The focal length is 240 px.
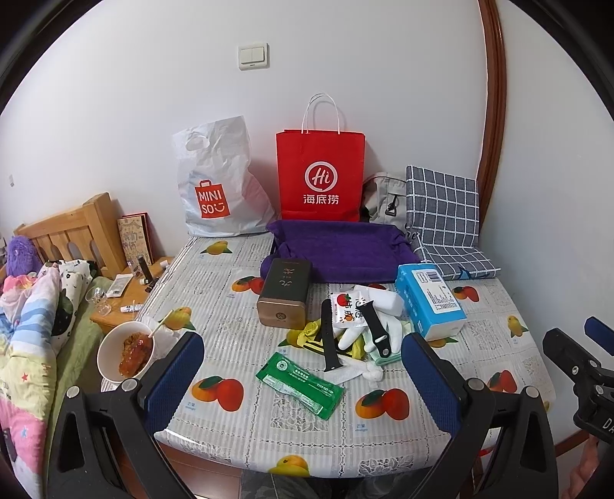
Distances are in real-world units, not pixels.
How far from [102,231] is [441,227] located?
1187 millimetres

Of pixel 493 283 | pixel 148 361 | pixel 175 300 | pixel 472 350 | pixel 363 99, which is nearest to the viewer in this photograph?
pixel 148 361

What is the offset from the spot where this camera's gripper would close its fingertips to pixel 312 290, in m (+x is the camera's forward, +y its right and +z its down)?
(0.347, 0.020, 0.014)

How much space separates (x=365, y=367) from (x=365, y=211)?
489 mm

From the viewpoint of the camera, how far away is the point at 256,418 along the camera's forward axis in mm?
273

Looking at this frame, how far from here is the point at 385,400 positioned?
290 millimetres

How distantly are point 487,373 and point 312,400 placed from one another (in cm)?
32.0

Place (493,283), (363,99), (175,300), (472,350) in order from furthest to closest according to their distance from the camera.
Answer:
(363,99) → (493,283) → (175,300) → (472,350)

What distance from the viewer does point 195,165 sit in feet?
1.582

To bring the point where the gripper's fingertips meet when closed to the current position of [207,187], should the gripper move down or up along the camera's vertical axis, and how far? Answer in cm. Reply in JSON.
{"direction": "up", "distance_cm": 22.6}

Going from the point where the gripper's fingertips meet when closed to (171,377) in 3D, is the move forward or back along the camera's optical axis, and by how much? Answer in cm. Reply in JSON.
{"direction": "back", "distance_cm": 5.9}

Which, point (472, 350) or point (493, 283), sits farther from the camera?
point (493, 283)

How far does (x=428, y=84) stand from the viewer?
0.490 metres

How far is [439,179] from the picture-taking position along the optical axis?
0.552 metres

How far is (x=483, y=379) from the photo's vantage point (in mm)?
290

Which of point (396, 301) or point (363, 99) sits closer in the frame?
point (396, 301)

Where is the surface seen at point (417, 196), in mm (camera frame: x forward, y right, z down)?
(545, 297, -182)

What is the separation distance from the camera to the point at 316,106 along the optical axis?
1.868 ft

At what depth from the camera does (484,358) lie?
32.2 cm

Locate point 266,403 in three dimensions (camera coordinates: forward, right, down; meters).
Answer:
(0.292, -0.052, 0.195)

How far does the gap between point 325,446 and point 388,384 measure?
0.136 metres

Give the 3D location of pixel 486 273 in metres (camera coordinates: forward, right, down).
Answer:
(0.486, 0.484, 0.019)

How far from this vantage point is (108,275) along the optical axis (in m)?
0.824

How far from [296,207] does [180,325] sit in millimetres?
430

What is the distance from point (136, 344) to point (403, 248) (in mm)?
600

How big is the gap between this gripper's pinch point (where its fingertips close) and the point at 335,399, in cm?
23.0

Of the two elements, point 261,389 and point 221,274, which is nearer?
point 261,389
